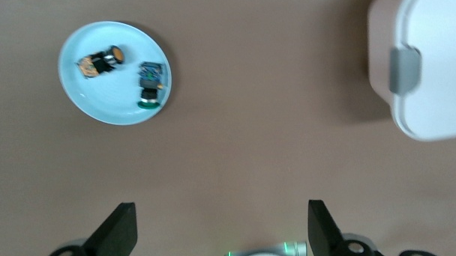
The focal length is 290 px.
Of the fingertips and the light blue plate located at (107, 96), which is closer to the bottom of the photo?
the fingertips
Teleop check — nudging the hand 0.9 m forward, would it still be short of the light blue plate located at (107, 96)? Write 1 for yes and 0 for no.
0
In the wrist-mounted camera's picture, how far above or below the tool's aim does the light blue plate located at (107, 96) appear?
0.030 m up
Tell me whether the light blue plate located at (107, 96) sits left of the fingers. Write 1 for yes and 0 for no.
1
